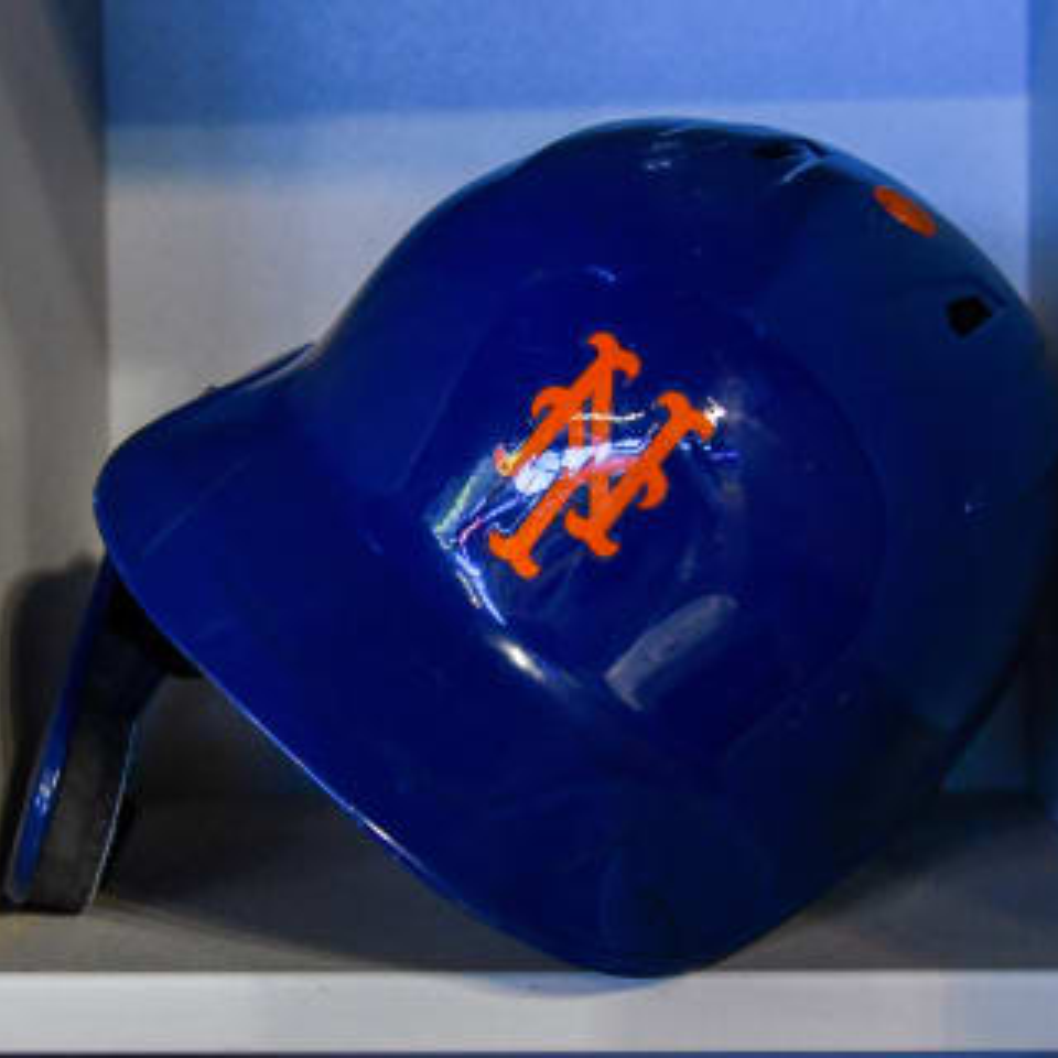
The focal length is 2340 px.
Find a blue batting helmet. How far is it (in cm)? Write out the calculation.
Position in the image: (593, 540)
Edge pixels: (38, 768), (1039, 371)
Size in the image = √((1039 − 38)² + (768 − 371)²) = 1077 px
Real size ≈ 30.0 cm
Distance from the camera = focal length × real size ÷ size in the image = 2340 × 30.0 ÷ 1077 = 65.2 cm
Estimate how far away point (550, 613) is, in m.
0.637
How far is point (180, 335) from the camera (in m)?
0.852
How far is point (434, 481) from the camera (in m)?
0.652
